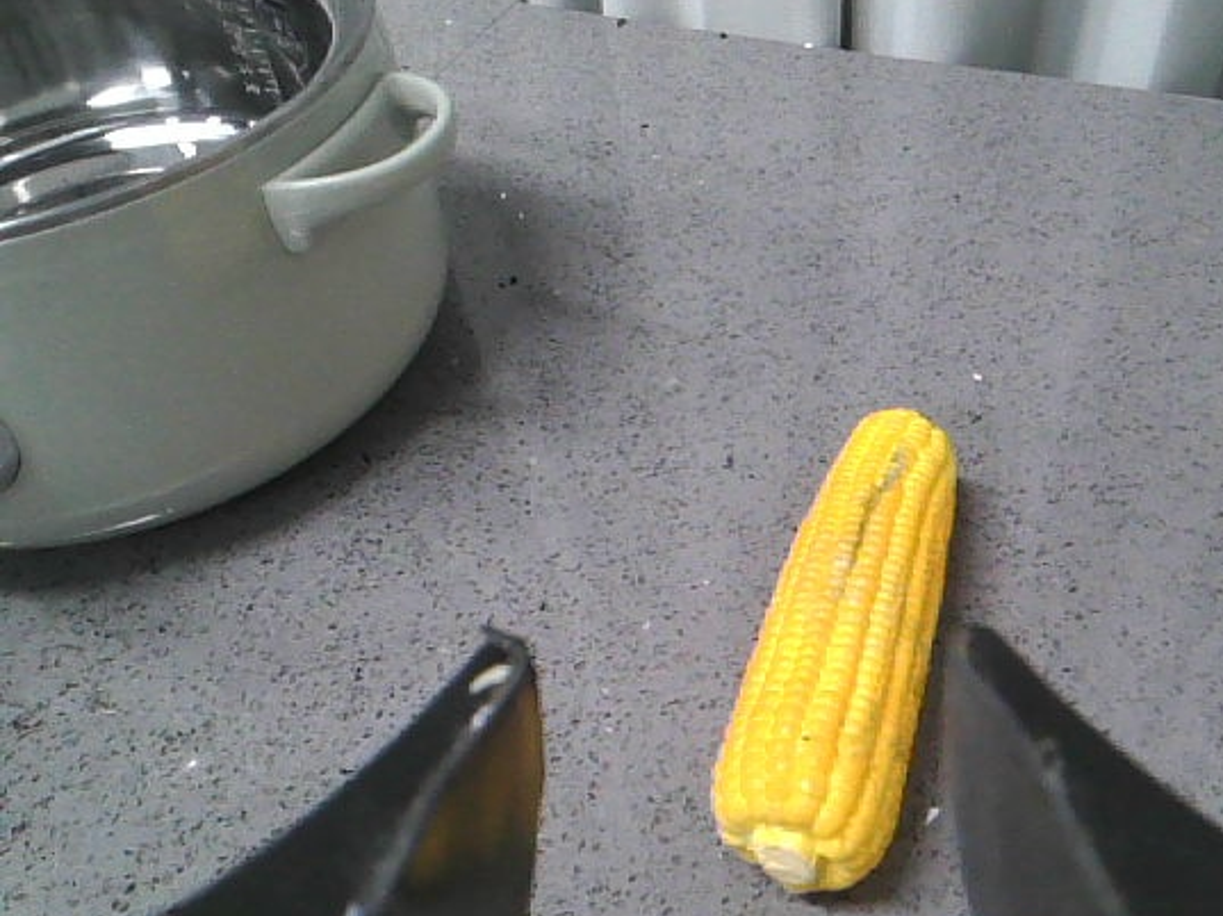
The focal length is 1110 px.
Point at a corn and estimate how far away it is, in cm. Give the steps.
Pixel: (846, 632)
Edges: (761, 627), (929, 669)
Apparent size = sqrt((929 - 761)**2 + (669 - 627)**2) = 173 px
Real size ~ 4.7 cm
Depth = focal length * real size / apparent size = 1110 * 4.7 / 173 = 30.2 cm
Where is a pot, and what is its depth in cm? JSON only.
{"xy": [203, 315], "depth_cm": 33.3}
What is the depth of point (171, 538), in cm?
38.9
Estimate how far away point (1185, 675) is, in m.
0.343
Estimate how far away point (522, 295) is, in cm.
48.5
